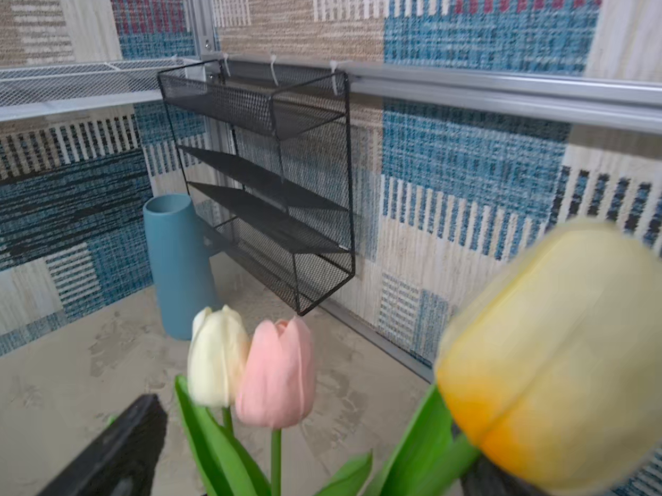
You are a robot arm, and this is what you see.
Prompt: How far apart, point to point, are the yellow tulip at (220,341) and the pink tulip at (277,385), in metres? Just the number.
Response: 0.034

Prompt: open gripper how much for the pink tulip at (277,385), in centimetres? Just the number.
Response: 3.1

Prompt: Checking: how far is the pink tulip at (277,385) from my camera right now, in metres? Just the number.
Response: 0.154

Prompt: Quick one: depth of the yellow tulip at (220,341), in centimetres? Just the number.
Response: 16.9

